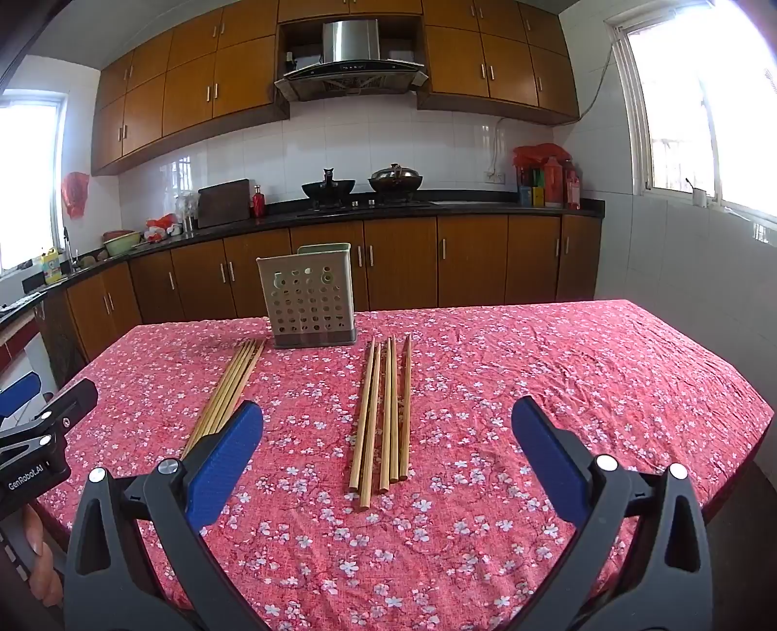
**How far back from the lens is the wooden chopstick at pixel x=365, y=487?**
0.208 meters

